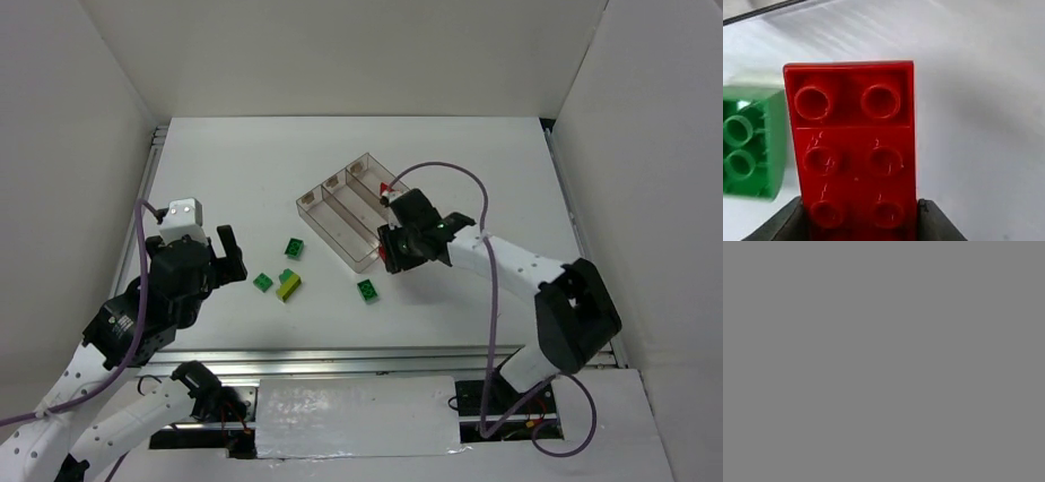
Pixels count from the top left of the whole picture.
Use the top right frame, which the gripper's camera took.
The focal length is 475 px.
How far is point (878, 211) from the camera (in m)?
0.136
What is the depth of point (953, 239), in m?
0.106
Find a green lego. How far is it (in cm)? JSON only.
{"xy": [741, 155], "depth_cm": 21.2}
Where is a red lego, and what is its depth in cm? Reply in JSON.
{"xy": [850, 153], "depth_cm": 13.1}
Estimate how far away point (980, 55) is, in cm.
19.9
